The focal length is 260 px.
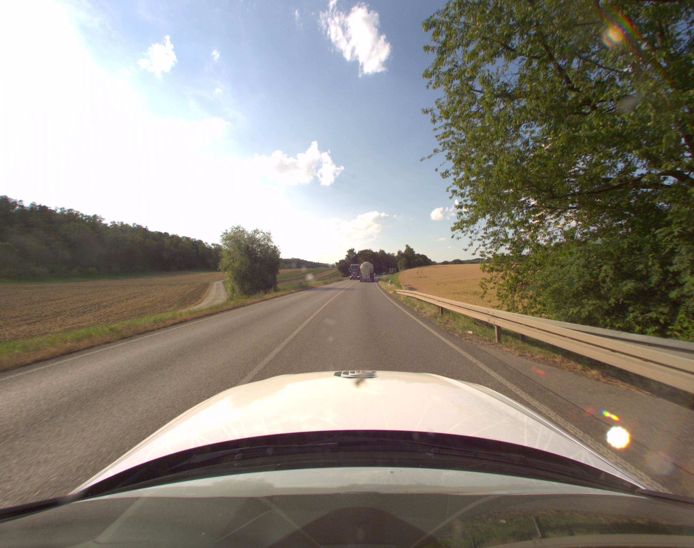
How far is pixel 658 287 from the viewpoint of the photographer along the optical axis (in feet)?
17.6

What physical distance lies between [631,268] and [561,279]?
3.91ft

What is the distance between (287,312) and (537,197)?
979cm

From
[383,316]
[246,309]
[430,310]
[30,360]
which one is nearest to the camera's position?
[30,360]

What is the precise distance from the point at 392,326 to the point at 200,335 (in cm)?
522

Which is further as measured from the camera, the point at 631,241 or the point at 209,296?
the point at 209,296

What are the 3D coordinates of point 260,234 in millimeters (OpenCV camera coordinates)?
(-11326, -4668, 32124)

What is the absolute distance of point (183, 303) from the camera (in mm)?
33583

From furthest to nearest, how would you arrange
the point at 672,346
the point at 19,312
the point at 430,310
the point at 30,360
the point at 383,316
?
the point at 19,312
the point at 430,310
the point at 383,316
the point at 30,360
the point at 672,346

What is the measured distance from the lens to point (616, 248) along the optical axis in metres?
5.96

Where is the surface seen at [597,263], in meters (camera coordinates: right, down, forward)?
(5.48, -0.19, 5.80)

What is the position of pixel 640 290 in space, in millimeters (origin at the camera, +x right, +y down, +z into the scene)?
(6257, 397, 5623)

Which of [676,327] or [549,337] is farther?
[676,327]

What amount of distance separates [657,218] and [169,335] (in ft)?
37.4

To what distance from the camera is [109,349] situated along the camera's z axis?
547cm

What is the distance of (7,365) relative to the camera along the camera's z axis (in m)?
4.46

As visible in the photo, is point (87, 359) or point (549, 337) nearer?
point (549, 337)

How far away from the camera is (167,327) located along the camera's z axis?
7.94 metres

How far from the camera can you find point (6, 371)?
432cm

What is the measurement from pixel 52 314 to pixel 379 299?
118 ft

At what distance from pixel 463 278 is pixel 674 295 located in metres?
65.0

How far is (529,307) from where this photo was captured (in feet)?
29.5

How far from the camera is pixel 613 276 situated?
227 inches
